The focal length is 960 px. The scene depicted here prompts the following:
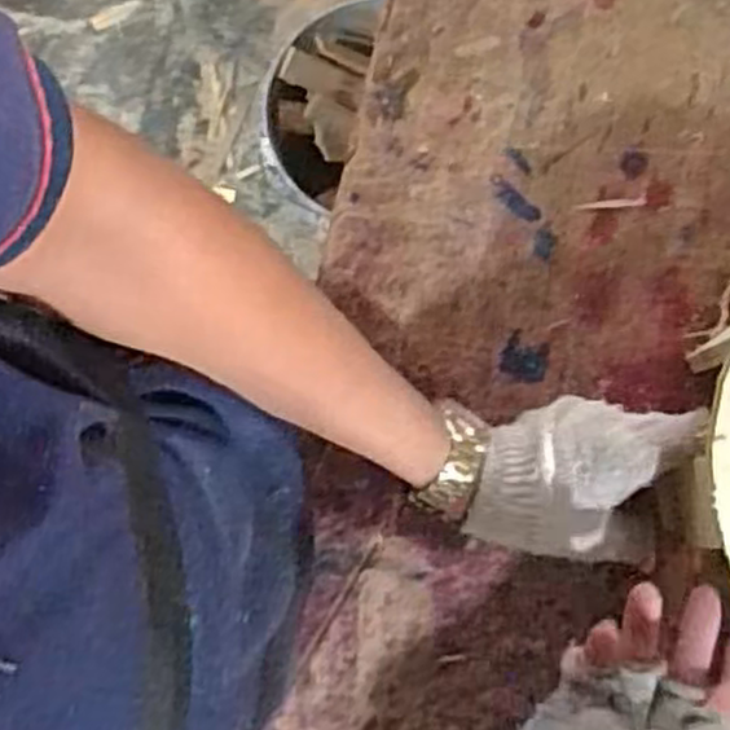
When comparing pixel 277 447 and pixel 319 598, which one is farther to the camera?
pixel 319 598

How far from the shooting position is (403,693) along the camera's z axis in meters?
0.582

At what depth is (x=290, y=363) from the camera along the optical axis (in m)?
0.458

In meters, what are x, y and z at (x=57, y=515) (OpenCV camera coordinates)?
(-0.097, 0.045, 0.331)

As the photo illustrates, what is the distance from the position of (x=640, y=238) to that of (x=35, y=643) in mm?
419

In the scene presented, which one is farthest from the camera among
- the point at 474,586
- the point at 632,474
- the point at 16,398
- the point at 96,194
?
the point at 474,586

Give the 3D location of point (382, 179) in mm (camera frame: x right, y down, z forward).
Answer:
(12, -122, 615)

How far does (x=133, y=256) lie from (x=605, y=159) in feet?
1.083

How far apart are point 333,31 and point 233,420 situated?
2.520 ft

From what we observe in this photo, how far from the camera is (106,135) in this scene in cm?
37.8

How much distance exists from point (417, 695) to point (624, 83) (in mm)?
393

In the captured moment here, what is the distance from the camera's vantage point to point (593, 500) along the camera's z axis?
1.659 ft

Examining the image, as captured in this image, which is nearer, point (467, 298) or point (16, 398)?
point (16, 398)

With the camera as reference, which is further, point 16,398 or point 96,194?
point 96,194

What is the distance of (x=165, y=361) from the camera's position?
43.5 centimetres

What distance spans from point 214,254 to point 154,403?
6.7 cm

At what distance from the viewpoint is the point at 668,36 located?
0.605 meters

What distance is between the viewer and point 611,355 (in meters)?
0.591

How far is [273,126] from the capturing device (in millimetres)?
1095

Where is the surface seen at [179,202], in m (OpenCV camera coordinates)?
(-0.076, -0.069, 0.401)

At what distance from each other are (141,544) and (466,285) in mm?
288

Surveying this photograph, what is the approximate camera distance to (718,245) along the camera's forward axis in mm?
591

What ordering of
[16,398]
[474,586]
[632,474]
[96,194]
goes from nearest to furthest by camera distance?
[16,398], [96,194], [632,474], [474,586]
